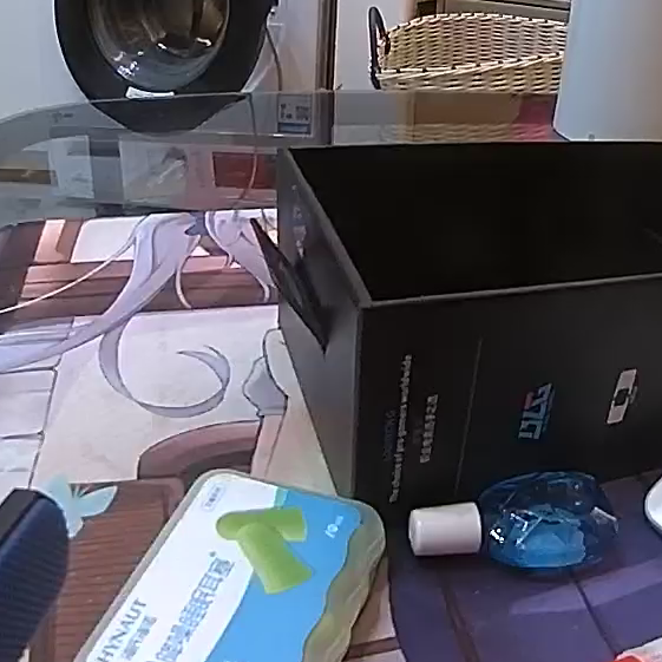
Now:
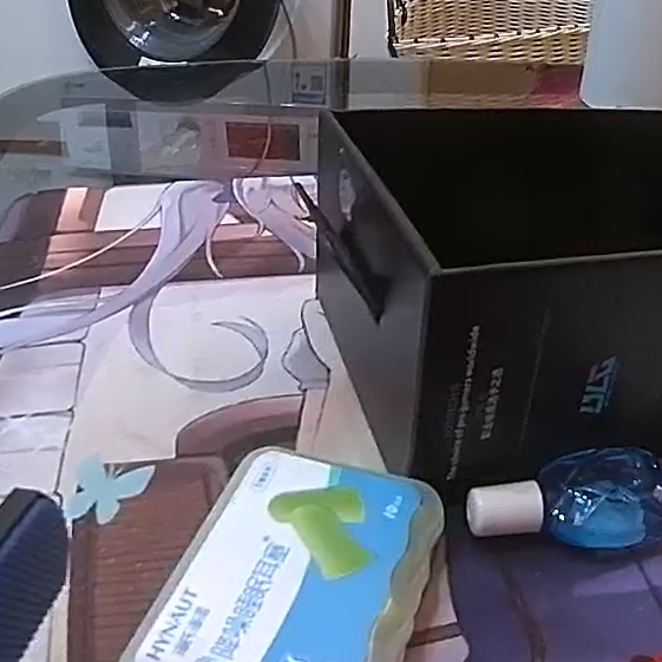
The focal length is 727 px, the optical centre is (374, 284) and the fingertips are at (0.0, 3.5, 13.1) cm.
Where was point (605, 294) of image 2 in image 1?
[541, 323]
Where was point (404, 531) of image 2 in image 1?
[343, 549]
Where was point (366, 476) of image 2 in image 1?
[311, 497]
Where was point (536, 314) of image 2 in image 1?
[470, 343]
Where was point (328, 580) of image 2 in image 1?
[269, 594]
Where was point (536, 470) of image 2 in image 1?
[476, 493]
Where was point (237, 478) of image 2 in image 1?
[189, 498]
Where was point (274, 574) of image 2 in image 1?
[218, 587]
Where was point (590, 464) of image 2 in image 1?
[529, 487]
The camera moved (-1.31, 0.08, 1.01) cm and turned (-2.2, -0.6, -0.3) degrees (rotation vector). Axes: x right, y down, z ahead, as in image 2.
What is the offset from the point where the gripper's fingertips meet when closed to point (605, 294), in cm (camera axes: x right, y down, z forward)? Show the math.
Same point in image 1: (541, 323)
Lens distortion: too large to triangulate
Depth by eye ≈ 16.9 cm
Right of the camera ≈ 5.6 cm
Down from the camera ≈ 0.2 cm
Offset = (right, down, depth) - fingertips = (5.6, 0.2, 16.9) - (0.0, 3.5, 13.1) = (5.6, -3.3, 3.8) cm
Would the fingertips close on that exact spot? no
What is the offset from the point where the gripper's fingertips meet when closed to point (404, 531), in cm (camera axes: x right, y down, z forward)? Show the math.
Same point in image 1: (343, 549)
Lens distortion: small
Corrected for the turn = (343, 549) rotated by (2.2, 0.6, 0.3) degrees = (350, 518)
Parallax in x = 350 - 404 = -54 px
Pixels from centre = 350 - 374 = -24 px
Depth = (focal length * move right - pixels from centre * move ahead) / parallax = (727 * (-1.31) - (-24) * 1.01) / (-54) = (-952.37 - (-24.24)) / (-54) = -928.13 / (-54) = 17.2 cm
Right of the camera ≈ 0.7 cm
Down from the camera ≈ 6.1 cm
Offset = (right, down, depth) - fingertips = (0.7, 6.1, 17.2) - (0.0, 3.5, 13.1) = (0.7, 2.6, 4.1) cm
Would the fingertips close on that exact spot? no
